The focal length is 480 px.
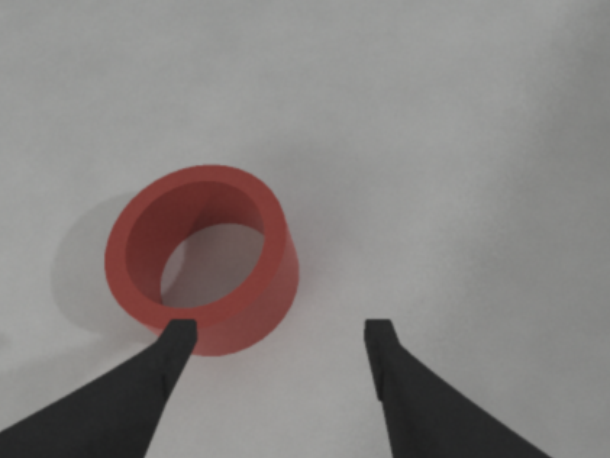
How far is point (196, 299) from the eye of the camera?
0.954 ft

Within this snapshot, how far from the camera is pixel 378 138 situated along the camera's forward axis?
1.091 feet

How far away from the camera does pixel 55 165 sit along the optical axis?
0.360 m

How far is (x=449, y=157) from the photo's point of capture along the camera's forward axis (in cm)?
31.7

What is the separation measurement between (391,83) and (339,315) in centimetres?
18.1

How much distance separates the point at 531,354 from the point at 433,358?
5.0cm

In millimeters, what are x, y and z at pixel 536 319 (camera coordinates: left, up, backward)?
(-125, -49, -258)

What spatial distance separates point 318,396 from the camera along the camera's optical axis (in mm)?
253

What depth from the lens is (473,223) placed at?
0.291m

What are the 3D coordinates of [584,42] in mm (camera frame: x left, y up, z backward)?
(-200, 133, -351)

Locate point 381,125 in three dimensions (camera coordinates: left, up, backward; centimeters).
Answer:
(-5.3, 7.2, -33.8)

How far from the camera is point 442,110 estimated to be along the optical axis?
1.106ft

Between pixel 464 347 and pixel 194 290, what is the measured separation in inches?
6.27

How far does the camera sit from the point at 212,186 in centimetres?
27.7

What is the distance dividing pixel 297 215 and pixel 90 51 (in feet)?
0.836

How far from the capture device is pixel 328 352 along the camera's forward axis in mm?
264
